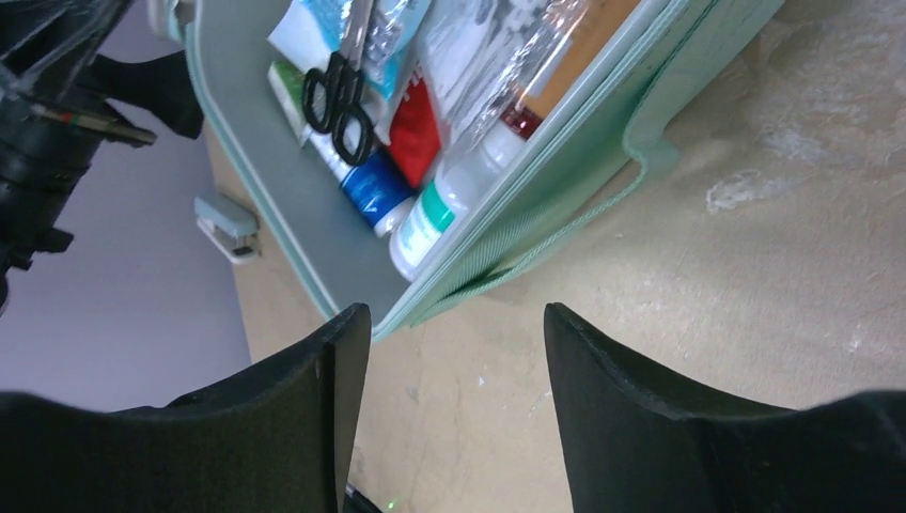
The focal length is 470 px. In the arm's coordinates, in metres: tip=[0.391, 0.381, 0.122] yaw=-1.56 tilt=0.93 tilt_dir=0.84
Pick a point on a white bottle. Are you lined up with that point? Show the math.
White bottle: at (457, 189)
Going straight down, the gripper lands at: (612, 246)
Offset right in the picture ≈ -0.048 m
Offset up in the picture ≈ 0.028 m
Picture right, in the arm's axes = (cos(yaw), sin(yaw)) = (cos(-1.56), sin(-1.56)) = (0.011, -1.000)
Picture up, in the arm's axes = (-sin(yaw), cos(yaw)) = (1.000, 0.011)
Move = offset right · picture right + offset up · picture up = -0.048 · (0.011, -1.000) + 0.028 · (1.000, 0.011) = (0.027, 0.048) m
Goal = tip + move = (0.391, 0.381) + (0.027, 0.048) = (0.418, 0.429) m
Distance to move = √(0.027² + 0.048²) = 0.055 m
Lined up (within 0.02 m)? 0.055 ≥ 0.02, so no
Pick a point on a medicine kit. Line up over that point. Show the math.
Medicine kit: at (482, 104)
Going straight down, the gripper lands at: (612, 246)
Offset right in the picture ≈ -0.030 m
Offset up in the picture ≈ 0.063 m
Picture right, in the arm's axes = (cos(yaw), sin(yaw)) = (cos(-1.56), sin(-1.56)) = (0.011, -1.000)
Picture up, in the arm's axes = (-sin(yaw), cos(yaw)) = (1.000, 0.011)
Move = offset right · picture right + offset up · picture up = -0.030 · (0.011, -1.000) + 0.063 · (1.000, 0.011) = (0.063, 0.031) m
Goal = tip + move = (0.391, 0.381) + (0.063, 0.031) = (0.454, 0.412) m
Distance to move = √(0.063² + 0.031²) = 0.070 m
Lined up before the move (within 0.02 m)? 0.070 ≥ 0.02, so no
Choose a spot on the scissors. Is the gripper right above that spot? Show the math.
Scissors: at (331, 96)
Going straight down, the gripper lands at: (612, 246)
Offset right in the picture ≈ -0.130 m
Offset up in the picture ≈ 0.067 m
Picture right, in the arm's axes = (cos(yaw), sin(yaw)) = (cos(-1.56), sin(-1.56)) = (0.011, -1.000)
Picture up, in the arm's axes = (-sin(yaw), cos(yaw)) = (1.000, 0.011)
Move = offset right · picture right + offset up · picture up = -0.130 · (0.011, -1.000) + 0.067 · (1.000, 0.011) = (0.066, 0.131) m
Goal = tip + move = (0.391, 0.381) + (0.066, 0.131) = (0.457, 0.512) m
Distance to move = √(0.066² + 0.131²) = 0.147 m
Lined up (within 0.02 m)? 0.147 ≥ 0.02, so no
